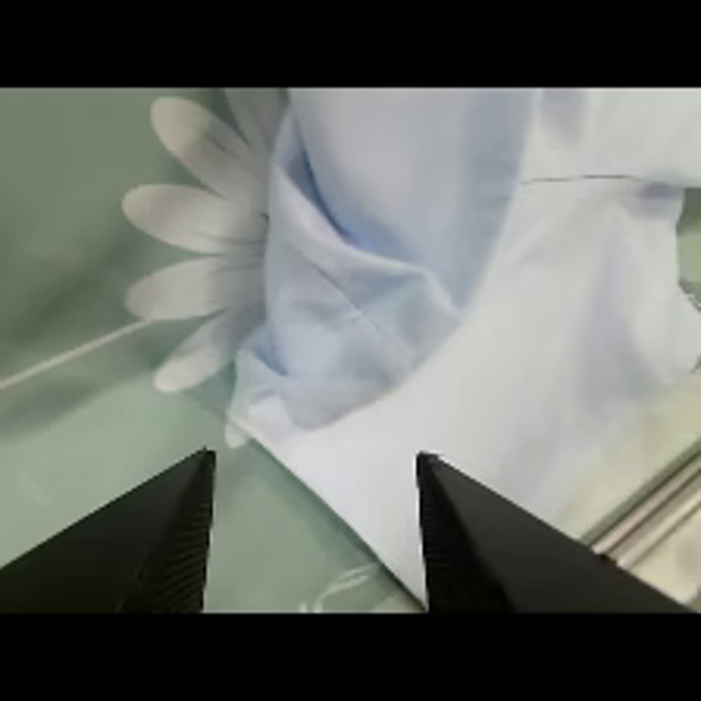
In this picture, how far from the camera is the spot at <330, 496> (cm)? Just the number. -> 23.6
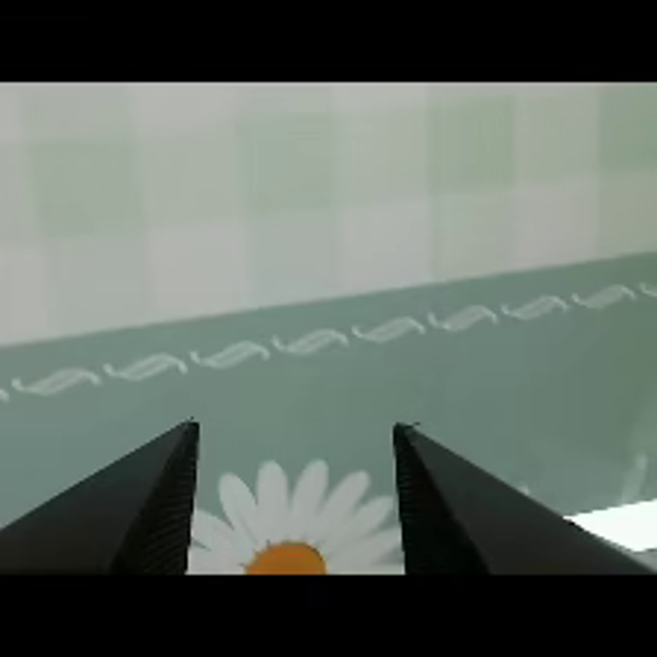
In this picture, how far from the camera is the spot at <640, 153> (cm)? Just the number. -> 31.3
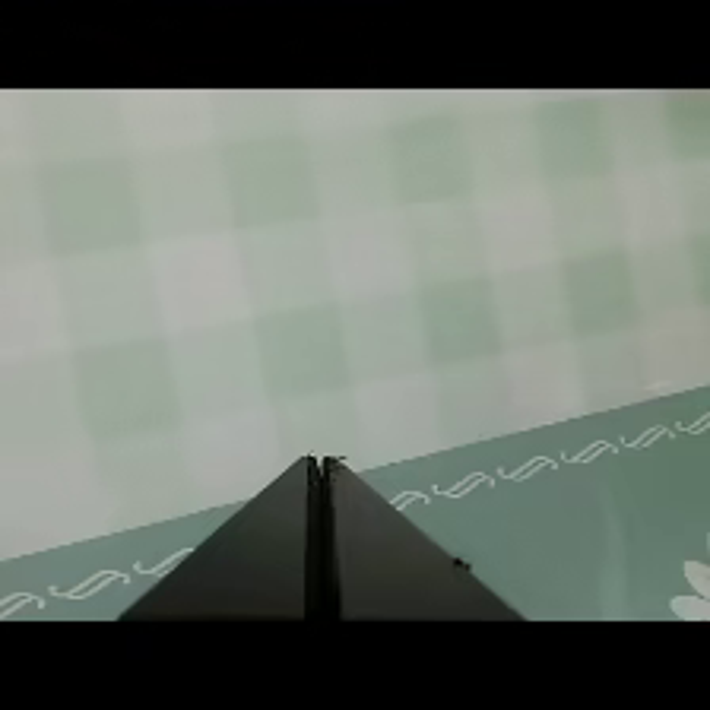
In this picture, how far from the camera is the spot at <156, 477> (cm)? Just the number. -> 32.5
